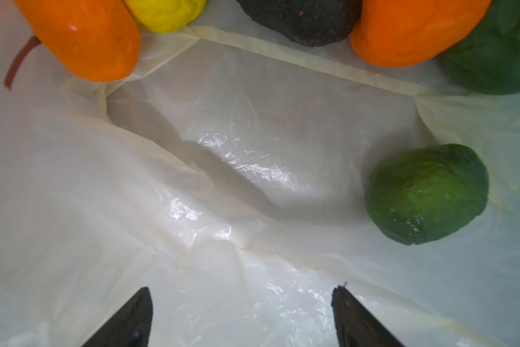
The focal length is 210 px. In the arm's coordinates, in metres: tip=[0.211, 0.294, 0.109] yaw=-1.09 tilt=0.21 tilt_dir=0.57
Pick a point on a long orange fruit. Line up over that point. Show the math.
Long orange fruit: pixel (81, 34)
Going straight down, the gripper lands at: (244, 210)
Gap right in the picture ≈ -0.084 m
Gap up in the picture ≈ 0.111 m
Picture right, in the arm's axes = (cos(yaw), sin(yaw)) = (cos(-1.09), sin(-1.09)) = (0.462, -0.887)
Picture up, in the arm's axes = (-sin(yaw), cos(yaw)) = (0.887, 0.462)
Move = gap right * picture right + gap up * picture up = -0.084 * (0.462, -0.887) + 0.111 * (0.887, 0.462) = (0.060, 0.126) m
Goal = tip + move = (0.211, 0.294) + (0.060, 0.126) = (0.271, 0.420) m
Distance to move = sqrt(0.060^2 + 0.126^2) = 0.140 m
Lined up before moving (within 0.02 m)? 0.140 >= 0.02, so no
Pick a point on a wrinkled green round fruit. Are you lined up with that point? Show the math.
Wrinkled green round fruit: pixel (426, 193)
Going straight down, the gripper lands at: (244, 210)
Gap right in the picture ≈ 0.112 m
Gap up in the picture ≈ 0.032 m
Picture right, in the arm's axes = (cos(yaw), sin(yaw)) = (cos(-1.09), sin(-1.09)) = (0.462, -0.887)
Picture up, in the arm's axes = (-sin(yaw), cos(yaw)) = (0.887, 0.462)
Move = gap right * picture right + gap up * picture up = 0.112 * (0.462, -0.887) + 0.032 * (0.887, 0.462) = (0.080, -0.085) m
Goal = tip + move = (0.211, 0.294) + (0.080, -0.085) = (0.291, 0.209) m
Distance to move = sqrt(0.080^2 + (-0.085)^2) = 0.117 m
Lined up (within 0.02 m)? 0.117 >= 0.02, so no
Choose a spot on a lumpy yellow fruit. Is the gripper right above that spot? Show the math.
Lumpy yellow fruit: pixel (165, 8)
Going straight down, the gripper lands at: (244, 210)
Gap right in the picture ≈ -0.041 m
Gap up in the picture ≈ 0.125 m
Picture right, in the arm's axes = (cos(yaw), sin(yaw)) = (cos(-1.09), sin(-1.09)) = (0.462, -0.887)
Picture up, in the arm's axes = (-sin(yaw), cos(yaw)) = (0.887, 0.462)
Move = gap right * picture right + gap up * picture up = -0.041 * (0.462, -0.887) + 0.125 * (0.887, 0.462) = (0.092, 0.094) m
Goal = tip + move = (0.211, 0.294) + (0.092, 0.094) = (0.303, 0.388) m
Distance to move = sqrt(0.092^2 + 0.094^2) = 0.132 m
Lined up (within 0.02 m)? 0.132 >= 0.02, so no
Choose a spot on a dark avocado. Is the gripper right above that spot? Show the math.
Dark avocado: pixel (302, 18)
Going straight down, the gripper lands at: (244, 210)
Gap right in the picture ≈ 0.030 m
Gap up in the picture ≈ 0.120 m
Picture right, in the arm's axes = (cos(yaw), sin(yaw)) = (cos(-1.09), sin(-1.09)) = (0.462, -0.887)
Picture up, in the arm's axes = (-sin(yaw), cos(yaw)) = (0.887, 0.462)
Move = gap right * picture right + gap up * picture up = 0.030 * (0.462, -0.887) + 0.120 * (0.887, 0.462) = (0.120, 0.029) m
Goal = tip + move = (0.211, 0.294) + (0.120, 0.029) = (0.331, 0.323) m
Distance to move = sqrt(0.120^2 + 0.029^2) = 0.123 m
Lined up (within 0.02 m)? 0.123 >= 0.02, so no
